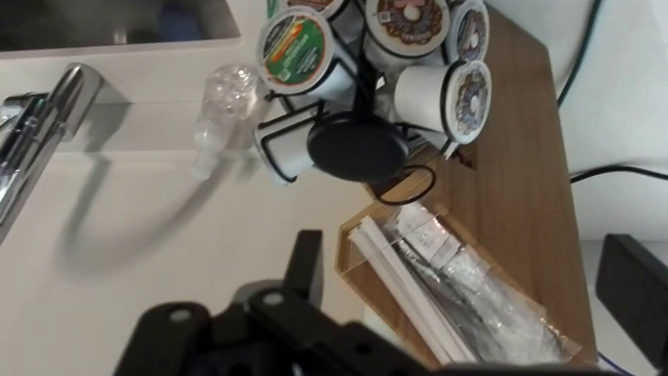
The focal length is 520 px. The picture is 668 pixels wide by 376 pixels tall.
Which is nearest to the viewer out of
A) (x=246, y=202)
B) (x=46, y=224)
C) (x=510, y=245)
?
(x=510, y=245)

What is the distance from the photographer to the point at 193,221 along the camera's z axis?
2.380 ft

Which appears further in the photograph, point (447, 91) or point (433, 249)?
point (433, 249)

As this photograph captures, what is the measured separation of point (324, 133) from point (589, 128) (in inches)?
23.69

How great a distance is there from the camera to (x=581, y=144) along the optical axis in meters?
0.806

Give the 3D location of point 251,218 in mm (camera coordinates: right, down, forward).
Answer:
(-112, 41, 707)

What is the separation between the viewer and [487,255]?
418 millimetres

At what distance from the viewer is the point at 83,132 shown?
0.842 metres

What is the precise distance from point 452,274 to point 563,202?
13.5cm

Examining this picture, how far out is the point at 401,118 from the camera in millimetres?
336

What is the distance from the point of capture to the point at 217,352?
0.364 feet

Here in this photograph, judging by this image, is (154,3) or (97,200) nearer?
(97,200)

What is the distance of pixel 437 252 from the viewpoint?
18.70 inches

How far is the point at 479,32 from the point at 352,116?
0.109 meters

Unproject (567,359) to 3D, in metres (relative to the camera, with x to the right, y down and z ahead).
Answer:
(0.192, 0.141, 0.411)

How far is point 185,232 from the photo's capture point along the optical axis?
716mm

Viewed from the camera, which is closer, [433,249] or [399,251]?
[433,249]

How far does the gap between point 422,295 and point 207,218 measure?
0.346 metres

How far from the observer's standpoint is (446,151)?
36.9 cm

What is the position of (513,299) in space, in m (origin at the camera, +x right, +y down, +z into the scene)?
(0.152, 0.094, 0.425)

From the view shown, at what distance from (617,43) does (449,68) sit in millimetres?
460

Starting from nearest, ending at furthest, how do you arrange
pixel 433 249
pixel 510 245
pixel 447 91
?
pixel 447 91
pixel 510 245
pixel 433 249

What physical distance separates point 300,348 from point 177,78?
764mm
